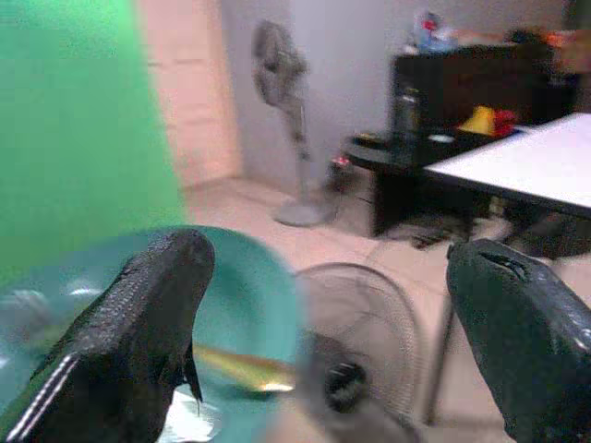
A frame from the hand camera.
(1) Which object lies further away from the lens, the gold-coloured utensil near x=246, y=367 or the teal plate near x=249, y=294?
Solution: The teal plate.
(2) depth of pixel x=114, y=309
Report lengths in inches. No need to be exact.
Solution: Approx. 3in.
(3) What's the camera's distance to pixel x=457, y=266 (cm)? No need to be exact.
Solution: Approx. 9cm.
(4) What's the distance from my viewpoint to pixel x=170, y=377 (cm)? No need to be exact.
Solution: Approx. 7cm.
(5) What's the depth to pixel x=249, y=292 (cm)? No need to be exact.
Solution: Approx. 22cm.
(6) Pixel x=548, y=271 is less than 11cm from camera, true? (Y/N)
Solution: Y.
